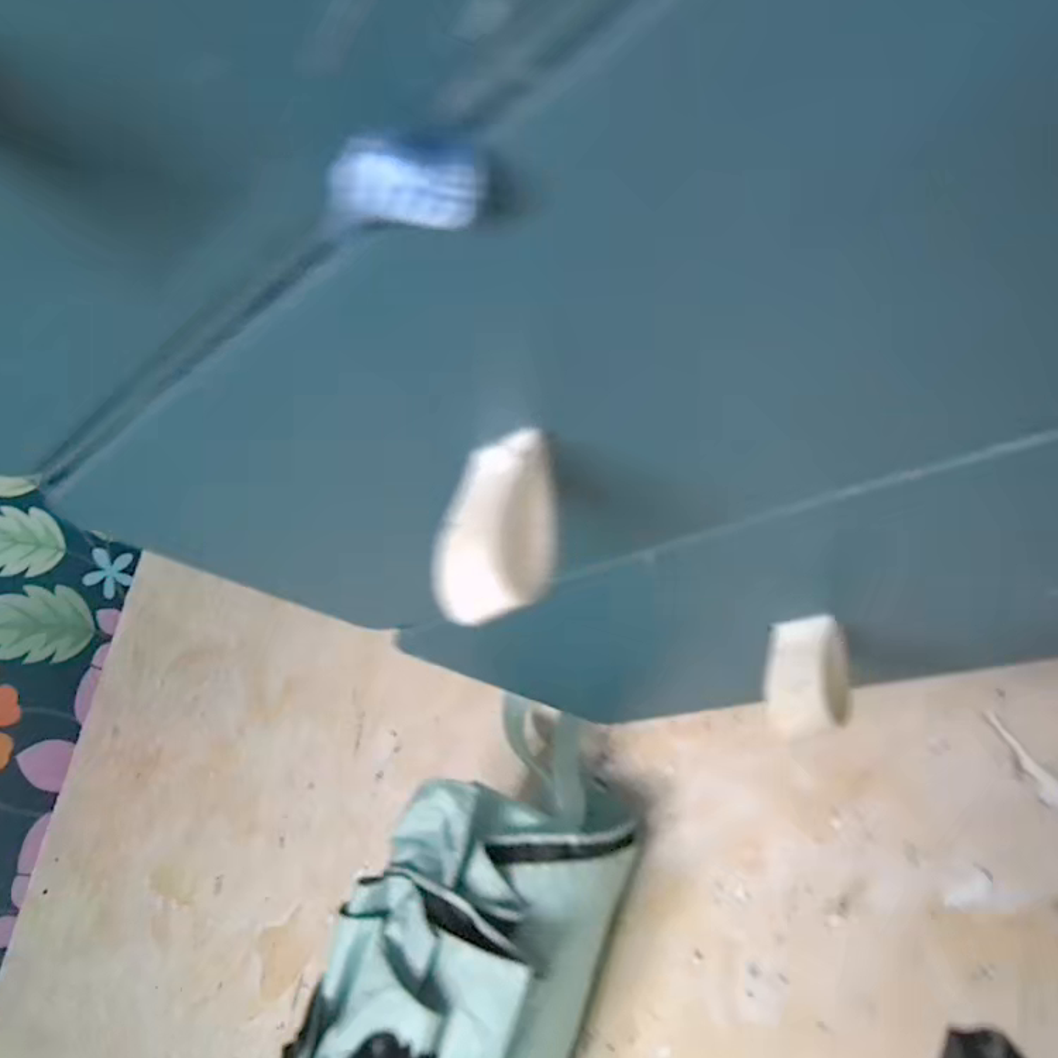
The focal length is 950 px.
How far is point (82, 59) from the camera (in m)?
0.082
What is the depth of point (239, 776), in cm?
42.3
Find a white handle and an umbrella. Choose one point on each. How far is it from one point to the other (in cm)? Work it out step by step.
White handle: at (498, 524), depth ~ 12.0 cm
Umbrella: at (501, 935), depth ~ 21.2 cm
Difference across the image ~ 8.5 cm
Depth difference = 21.2 - 12.0 = 9.2 cm
Distance = sqrt(difference across the image**2 + depth difference**2) = sqrt(8.5**2 + 9.2**2) = 12.5 cm
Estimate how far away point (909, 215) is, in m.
0.087
